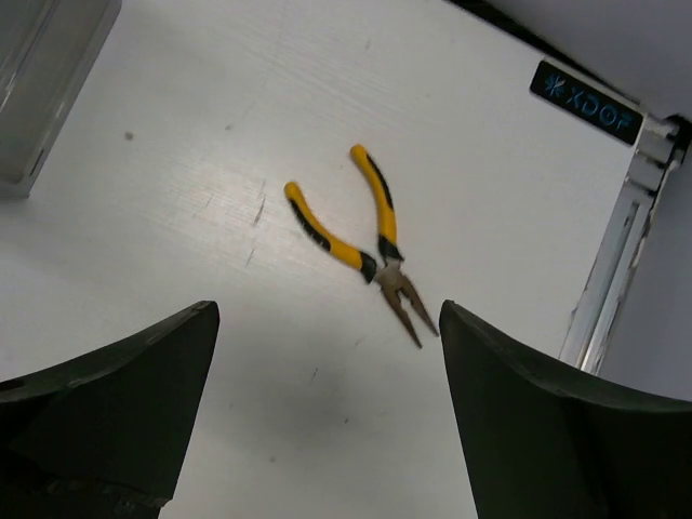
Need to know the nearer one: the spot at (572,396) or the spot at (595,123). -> Comparing the spot at (572,396) with the spot at (595,123), the nearer to the camera is the spot at (572,396).
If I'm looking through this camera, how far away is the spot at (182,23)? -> The distance from the camera to the spot at (182,23) is 321 mm.
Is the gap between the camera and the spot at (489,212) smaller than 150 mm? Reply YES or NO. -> NO
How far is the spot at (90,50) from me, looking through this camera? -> Seen from the camera, the spot at (90,50) lies at a depth of 301 mm.
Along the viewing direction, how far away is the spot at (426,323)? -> The distance between the camera and the spot at (426,323) comes out to 340 mm.
